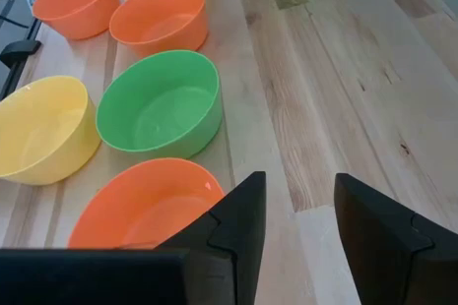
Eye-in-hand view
tool-frame move to the orange bowl at <163, 193>:
0.10m to the left, then 0.09m down, then 0.14m forward
the yellow bowl at <35, 141> left-right relation to gripper:
left
forward gap from the gripper tips along the tool axis to the green mini bowl at <161, 108>:
0.23m
hand lateral shift for the green mini bowl at <161, 108>:
0.13m to the left
